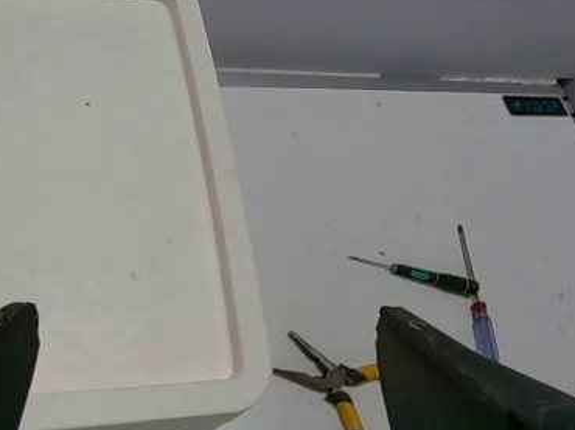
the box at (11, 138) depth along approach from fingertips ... 15.5 cm.
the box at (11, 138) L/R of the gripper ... Left.
